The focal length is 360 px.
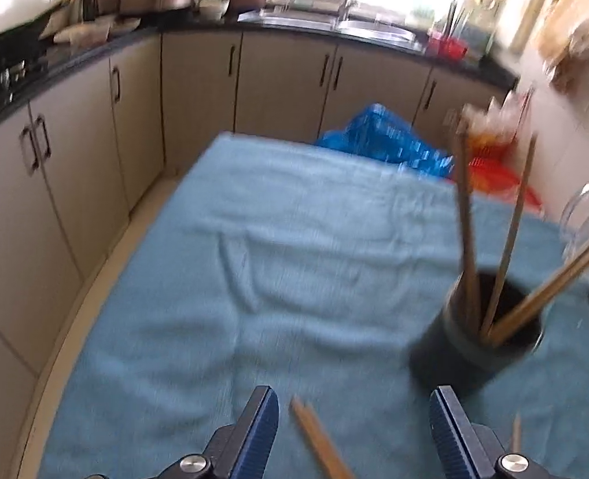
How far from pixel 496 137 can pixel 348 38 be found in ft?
2.106

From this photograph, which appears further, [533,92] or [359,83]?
[359,83]

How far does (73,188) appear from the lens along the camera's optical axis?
3.221ft

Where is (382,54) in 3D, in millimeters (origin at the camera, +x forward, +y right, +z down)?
(1195, 294, -714)

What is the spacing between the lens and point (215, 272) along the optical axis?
1.144 feet

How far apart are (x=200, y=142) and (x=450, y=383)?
154.1 centimetres

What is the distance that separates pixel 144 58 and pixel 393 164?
1.066 m

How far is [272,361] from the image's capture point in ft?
0.929

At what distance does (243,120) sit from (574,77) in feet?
4.085

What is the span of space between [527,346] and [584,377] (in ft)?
0.657

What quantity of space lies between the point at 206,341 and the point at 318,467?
0.457 feet

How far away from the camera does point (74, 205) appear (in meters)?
1.004

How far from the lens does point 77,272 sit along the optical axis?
1.075 meters

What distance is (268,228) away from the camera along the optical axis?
0.406 metres

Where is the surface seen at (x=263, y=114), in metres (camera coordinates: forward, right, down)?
(1.437, -0.143, -0.529)

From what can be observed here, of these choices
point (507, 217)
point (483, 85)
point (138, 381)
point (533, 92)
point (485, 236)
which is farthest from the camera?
point (483, 85)

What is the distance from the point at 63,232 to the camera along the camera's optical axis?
0.963 metres

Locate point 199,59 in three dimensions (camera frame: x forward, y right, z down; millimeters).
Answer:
(1299, -408, -744)

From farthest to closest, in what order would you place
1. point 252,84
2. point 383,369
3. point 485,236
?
point 252,84 → point 485,236 → point 383,369

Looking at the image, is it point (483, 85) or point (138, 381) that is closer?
point (138, 381)

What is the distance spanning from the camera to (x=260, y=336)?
300mm

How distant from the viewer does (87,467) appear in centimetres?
19.3

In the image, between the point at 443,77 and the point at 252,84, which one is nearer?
the point at 443,77
